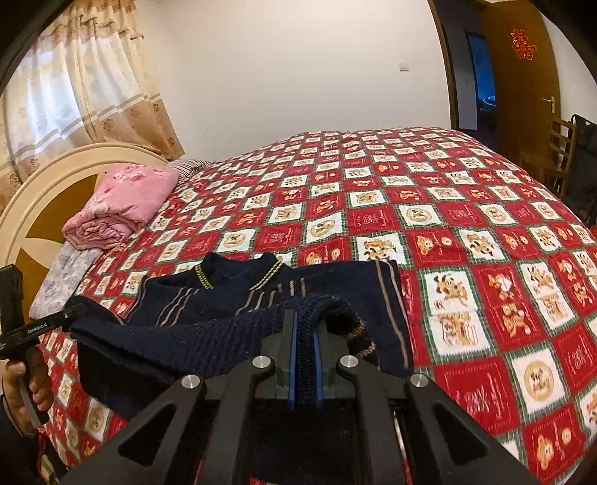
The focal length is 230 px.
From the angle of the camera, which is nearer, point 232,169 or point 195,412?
point 195,412

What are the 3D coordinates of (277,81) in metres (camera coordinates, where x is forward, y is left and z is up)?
(1.504, 0.188, 1.462)

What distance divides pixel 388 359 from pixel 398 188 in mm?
420

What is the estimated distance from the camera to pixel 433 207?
1.329ft

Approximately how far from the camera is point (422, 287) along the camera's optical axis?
0.283 m

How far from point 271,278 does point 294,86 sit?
1.875 meters

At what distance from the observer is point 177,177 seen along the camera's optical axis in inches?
43.00

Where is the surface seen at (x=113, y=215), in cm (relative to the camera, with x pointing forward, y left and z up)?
(66.9, 73.5, 16.3)

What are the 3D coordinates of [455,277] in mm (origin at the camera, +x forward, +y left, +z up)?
(276, -224, -31)

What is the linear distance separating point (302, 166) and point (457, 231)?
0.577 meters

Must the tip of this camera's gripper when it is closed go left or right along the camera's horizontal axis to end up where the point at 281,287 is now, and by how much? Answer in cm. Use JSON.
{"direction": "left", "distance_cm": 2.9}

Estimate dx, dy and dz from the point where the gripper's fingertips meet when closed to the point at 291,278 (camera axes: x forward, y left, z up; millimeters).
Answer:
(216, 15, 4)

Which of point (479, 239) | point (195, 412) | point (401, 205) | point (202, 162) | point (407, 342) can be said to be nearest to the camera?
point (195, 412)

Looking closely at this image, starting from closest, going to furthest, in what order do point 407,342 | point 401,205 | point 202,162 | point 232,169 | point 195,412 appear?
point 195,412, point 407,342, point 401,205, point 232,169, point 202,162

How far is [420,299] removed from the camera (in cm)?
27.1

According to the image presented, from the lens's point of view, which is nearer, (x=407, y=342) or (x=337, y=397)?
(x=337, y=397)

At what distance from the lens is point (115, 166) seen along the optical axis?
903 millimetres

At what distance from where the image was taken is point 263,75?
1.460 m

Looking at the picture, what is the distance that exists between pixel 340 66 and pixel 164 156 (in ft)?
5.207

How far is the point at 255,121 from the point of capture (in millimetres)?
1725

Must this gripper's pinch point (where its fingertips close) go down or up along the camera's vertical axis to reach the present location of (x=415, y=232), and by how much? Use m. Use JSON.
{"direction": "up", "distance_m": 0.079}

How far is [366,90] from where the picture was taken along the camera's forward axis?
151.8 cm

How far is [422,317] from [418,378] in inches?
8.68

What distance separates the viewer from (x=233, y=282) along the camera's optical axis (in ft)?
1.217

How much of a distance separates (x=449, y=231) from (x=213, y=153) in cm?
209.8

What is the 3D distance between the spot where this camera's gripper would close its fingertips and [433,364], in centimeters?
17.9

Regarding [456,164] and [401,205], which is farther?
[456,164]
